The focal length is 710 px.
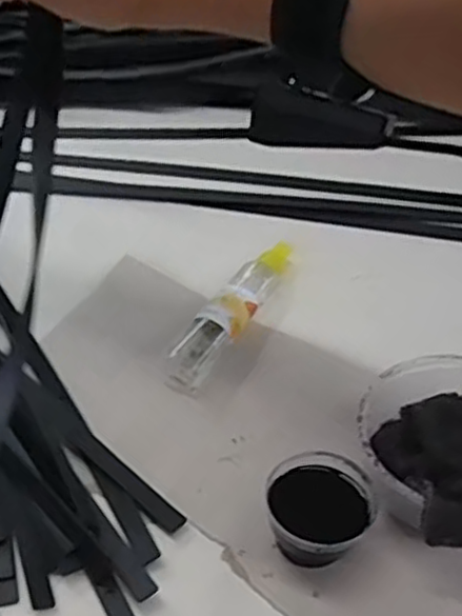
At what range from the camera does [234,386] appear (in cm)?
53.7

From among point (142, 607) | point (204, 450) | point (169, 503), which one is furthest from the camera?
point (204, 450)

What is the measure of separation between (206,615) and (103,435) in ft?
0.50

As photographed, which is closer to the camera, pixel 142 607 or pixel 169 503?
pixel 142 607

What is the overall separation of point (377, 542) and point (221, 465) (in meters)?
0.11

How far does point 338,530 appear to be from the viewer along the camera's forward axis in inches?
15.51

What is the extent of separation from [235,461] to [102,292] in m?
0.20

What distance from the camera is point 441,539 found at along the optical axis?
1.288 ft

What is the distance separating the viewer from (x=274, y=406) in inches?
20.34

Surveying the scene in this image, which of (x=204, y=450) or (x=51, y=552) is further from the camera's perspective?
(x=204, y=450)

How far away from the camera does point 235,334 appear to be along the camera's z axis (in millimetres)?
553

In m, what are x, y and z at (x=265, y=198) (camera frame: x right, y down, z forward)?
(0.029, -0.093, 0.705)

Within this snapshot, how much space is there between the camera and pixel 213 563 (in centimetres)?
42.5

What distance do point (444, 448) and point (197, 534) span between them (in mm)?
157

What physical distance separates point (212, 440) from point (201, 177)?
12.13 inches

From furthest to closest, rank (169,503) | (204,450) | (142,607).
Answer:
(204,450) → (169,503) → (142,607)

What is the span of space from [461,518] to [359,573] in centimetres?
7.5

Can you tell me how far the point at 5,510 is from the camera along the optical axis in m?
0.43

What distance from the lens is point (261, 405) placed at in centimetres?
51.8

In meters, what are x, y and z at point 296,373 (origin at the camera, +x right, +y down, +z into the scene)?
(0.047, 0.051, 0.538)

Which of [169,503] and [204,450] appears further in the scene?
[204,450]

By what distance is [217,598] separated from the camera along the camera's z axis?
1.336ft

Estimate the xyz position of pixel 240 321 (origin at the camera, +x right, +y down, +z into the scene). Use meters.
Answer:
(0.006, 0.014, 0.557)
